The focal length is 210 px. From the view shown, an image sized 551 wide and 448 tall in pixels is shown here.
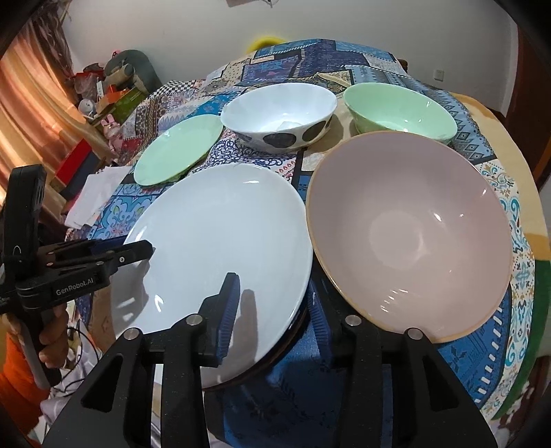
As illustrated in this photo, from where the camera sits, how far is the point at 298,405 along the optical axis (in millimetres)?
96

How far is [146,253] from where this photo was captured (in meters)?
0.179

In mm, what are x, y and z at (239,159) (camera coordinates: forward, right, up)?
(241, -35, 82)

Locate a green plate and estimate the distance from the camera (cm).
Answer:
(177,152), 33.1 cm

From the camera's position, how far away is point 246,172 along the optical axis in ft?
0.574

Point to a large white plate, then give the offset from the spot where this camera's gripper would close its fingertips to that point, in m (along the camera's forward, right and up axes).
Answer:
(220,241), offset (0.037, -0.040, 0.026)

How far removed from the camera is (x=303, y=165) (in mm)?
208

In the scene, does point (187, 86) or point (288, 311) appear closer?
point (288, 311)

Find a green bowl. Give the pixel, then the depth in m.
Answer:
[399,110], 0.220 m

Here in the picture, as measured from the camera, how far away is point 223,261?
0.513 ft

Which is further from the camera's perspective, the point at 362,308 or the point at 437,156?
the point at 437,156

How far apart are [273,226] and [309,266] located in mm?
44

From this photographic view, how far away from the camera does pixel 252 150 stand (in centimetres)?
24.8

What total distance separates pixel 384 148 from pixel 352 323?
14.1cm

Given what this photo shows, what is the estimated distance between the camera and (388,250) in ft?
0.465

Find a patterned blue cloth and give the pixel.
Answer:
(484,330)

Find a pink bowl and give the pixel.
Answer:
(410, 234)

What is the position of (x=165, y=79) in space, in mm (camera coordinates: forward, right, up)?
(1248, -841, 1207)

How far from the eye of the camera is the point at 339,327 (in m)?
0.073

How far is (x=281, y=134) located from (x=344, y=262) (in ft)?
0.457

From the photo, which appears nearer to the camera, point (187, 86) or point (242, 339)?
point (242, 339)

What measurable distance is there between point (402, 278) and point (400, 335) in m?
0.074
